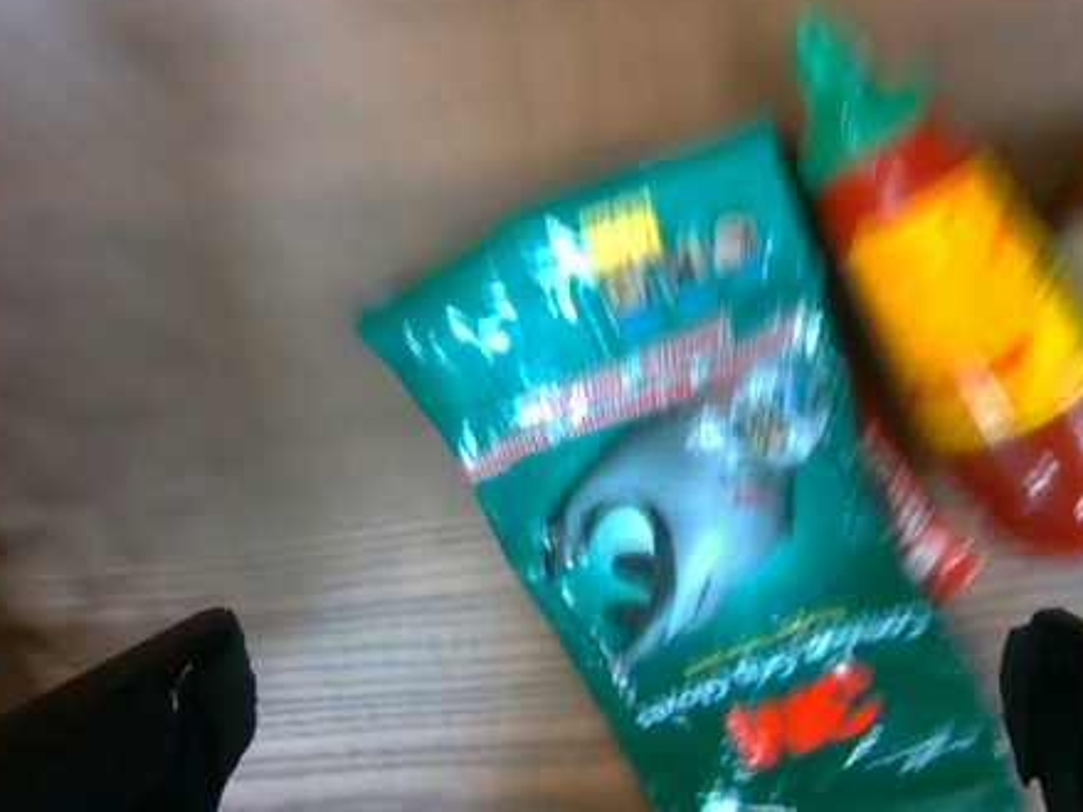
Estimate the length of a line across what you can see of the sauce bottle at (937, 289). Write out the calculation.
Physical size ≈ 5.6 cm
Edge pixels: (869, 329), (1038, 232)
Size in pixels = √((1038 − 869)² + (329 − 232)²) = 195 px
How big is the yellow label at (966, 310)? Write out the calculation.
Physical size ≈ 7.5 cm
Edge pixels: (904, 204), (1036, 428)
Size in pixels = √((1036 − 904)² + (428 − 204)²) = 260 px
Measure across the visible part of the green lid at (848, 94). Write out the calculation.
Physical size ≈ 3.4 cm
Edge pixels: (804, 96), (925, 91)
Size in pixels = √((925 − 804)² + (96 − 91)²) = 121 px
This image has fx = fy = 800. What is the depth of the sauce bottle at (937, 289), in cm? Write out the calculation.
Depth = focal length × physical size / size in pixels = 800 × 5.6 / 195 = 23.0 cm
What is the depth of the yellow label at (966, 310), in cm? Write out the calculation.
Depth = focal length × physical size / size in pixels = 800 × 7.5 / 260 = 23.1 cm
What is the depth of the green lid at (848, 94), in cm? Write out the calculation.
Depth = focal length × physical size / size in pixels = 800 × 3.4 / 121 = 22.5 cm
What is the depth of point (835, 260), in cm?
26.8
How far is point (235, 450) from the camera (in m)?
0.28
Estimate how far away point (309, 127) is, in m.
0.26
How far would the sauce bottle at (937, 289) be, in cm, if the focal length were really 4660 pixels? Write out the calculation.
Depth = focal length × physical size / size in pixels = 4660 × 5.6 / 195 = 133.8 cm
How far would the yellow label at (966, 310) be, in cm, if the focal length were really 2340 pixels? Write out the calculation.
Depth = focal length × physical size / size in pixels = 2340 × 7.5 / 260 = 67.5 cm
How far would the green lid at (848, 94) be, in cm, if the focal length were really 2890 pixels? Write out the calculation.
Depth = focal length × physical size / size in pixels = 2890 × 3.4 / 121 = 81.2 cm
